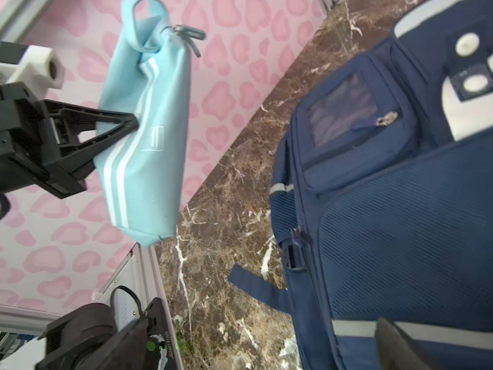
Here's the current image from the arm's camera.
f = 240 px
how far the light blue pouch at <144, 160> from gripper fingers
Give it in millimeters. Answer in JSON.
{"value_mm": 199}
